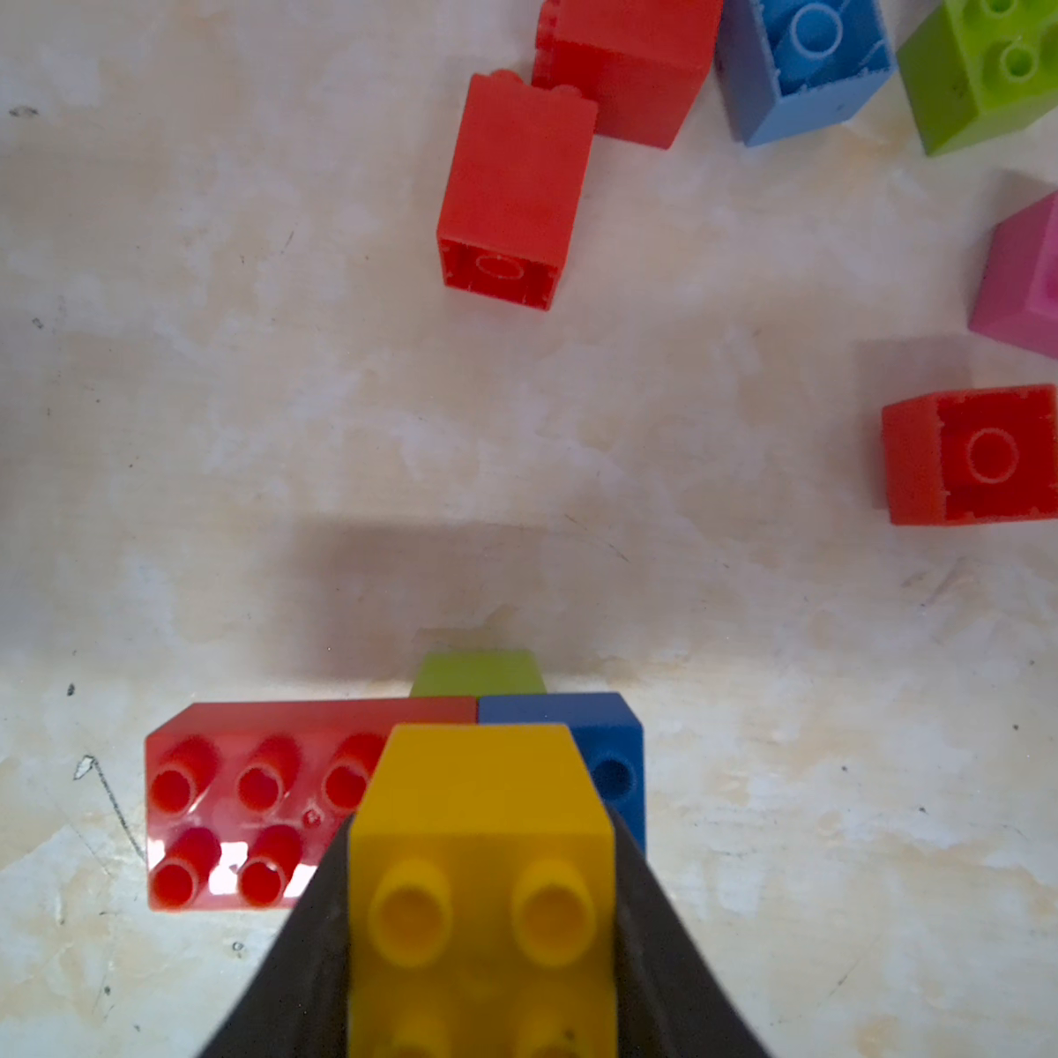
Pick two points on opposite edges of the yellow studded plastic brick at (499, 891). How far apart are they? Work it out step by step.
Real span ≈ 3.2 cm
Endpoints: (349, 891), (614, 891)
Span in the image = 614 − 349 = 265 px
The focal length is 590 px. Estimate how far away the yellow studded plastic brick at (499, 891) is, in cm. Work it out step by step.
Distance = focal length × real span ÷ span in the image = 590 × 3.2 ÷ 265 = 7.1 cm
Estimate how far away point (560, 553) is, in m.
0.173
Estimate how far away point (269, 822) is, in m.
0.114
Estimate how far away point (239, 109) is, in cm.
17.5
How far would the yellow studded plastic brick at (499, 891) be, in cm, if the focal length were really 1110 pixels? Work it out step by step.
Distance = focal length × real span ÷ span in the image = 1110 × 3.2 ÷ 265 = 13.4 cm
